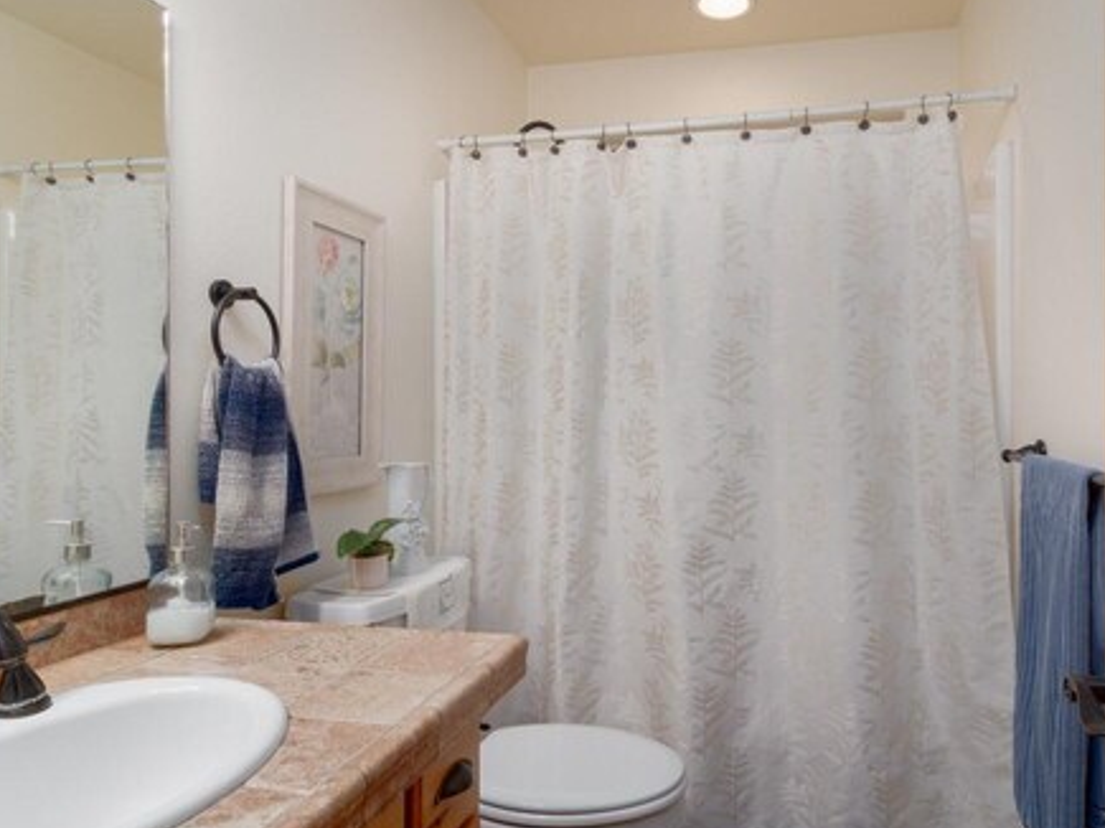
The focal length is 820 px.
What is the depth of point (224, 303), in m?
1.454
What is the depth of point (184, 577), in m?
1.188
